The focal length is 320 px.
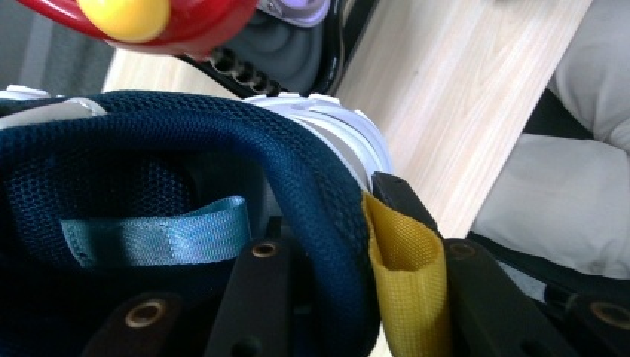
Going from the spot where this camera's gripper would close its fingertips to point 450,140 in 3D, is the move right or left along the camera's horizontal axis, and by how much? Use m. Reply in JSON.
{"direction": "right", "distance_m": 0.167}

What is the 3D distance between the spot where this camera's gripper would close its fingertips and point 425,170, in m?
0.344

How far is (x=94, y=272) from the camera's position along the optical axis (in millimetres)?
91

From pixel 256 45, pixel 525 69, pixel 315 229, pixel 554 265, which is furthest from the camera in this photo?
pixel 554 265

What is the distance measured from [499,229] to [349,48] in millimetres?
360

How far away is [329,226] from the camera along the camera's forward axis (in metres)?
0.074

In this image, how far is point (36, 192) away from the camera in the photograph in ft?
0.264

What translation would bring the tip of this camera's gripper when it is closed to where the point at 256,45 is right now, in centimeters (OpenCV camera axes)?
(-7.1, -14.5, 21.9)

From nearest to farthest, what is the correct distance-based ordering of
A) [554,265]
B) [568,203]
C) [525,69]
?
[525,69] → [568,203] → [554,265]

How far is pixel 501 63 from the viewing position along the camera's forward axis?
15.85 inches

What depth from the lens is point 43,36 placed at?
1317 millimetres

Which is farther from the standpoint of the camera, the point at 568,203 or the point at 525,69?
the point at 568,203

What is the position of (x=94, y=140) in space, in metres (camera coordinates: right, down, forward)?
(-0.053, -0.009, 0.077)

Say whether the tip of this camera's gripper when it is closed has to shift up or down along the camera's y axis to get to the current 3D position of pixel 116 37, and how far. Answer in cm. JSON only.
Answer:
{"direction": "up", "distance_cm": 6.3}

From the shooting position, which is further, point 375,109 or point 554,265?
point 554,265

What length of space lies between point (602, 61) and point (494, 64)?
7.80 inches

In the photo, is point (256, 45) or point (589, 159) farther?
point (589, 159)

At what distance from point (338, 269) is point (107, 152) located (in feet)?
0.219

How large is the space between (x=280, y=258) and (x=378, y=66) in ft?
1.343

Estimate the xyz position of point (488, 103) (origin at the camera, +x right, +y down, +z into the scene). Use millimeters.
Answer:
(220, -96, 408)

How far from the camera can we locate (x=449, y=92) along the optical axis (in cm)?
41.7

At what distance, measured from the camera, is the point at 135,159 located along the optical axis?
87 mm

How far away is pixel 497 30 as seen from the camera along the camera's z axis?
0.401m

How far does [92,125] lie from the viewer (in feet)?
0.248

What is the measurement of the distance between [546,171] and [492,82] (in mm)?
179

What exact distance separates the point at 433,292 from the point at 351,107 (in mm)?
402

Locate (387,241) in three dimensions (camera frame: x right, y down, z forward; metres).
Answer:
(0.017, 0.015, 0.078)
